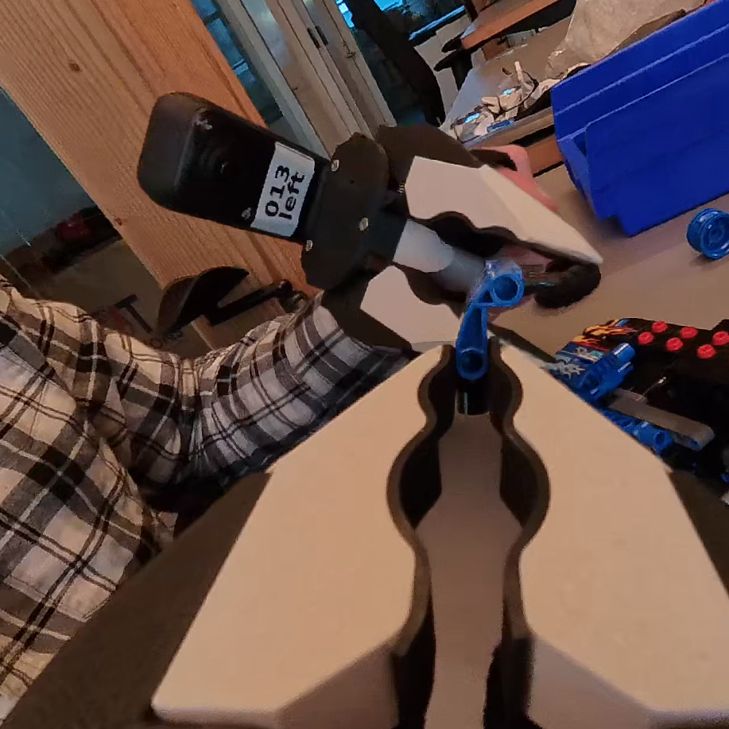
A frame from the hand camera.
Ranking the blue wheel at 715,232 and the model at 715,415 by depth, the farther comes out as the blue wheel.
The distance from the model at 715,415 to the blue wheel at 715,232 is 26 cm.
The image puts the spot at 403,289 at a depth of 28 cm.
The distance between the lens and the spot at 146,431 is 47 cm.
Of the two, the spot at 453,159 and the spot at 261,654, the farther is the spot at 453,159.
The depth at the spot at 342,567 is 8 cm.
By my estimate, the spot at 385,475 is 9 cm from the camera.
